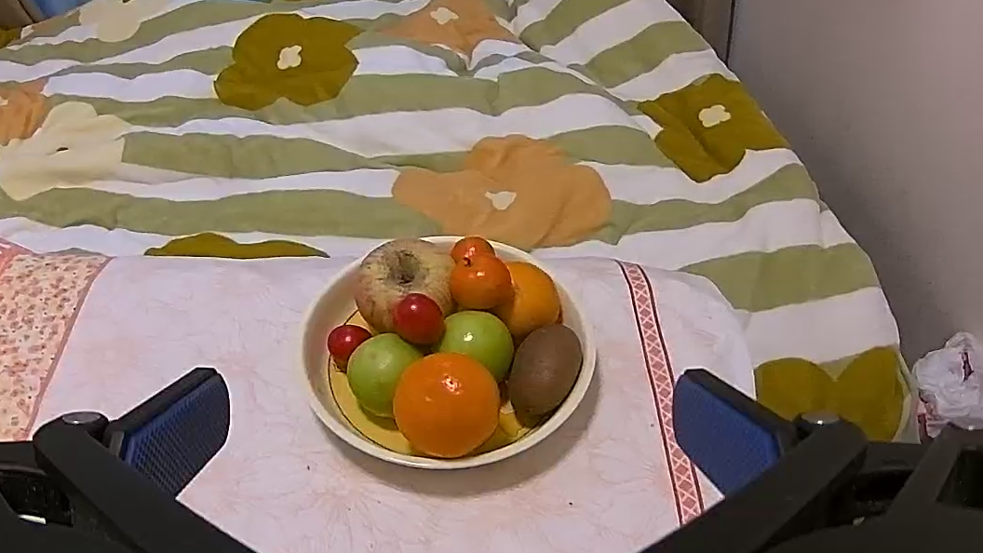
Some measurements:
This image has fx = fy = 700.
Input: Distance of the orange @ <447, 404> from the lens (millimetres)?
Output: 374 millimetres.
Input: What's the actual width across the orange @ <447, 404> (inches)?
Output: 2.4 inches.
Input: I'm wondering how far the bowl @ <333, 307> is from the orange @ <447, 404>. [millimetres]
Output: 151 millimetres.
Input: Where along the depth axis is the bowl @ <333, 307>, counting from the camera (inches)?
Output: 19.5 inches.
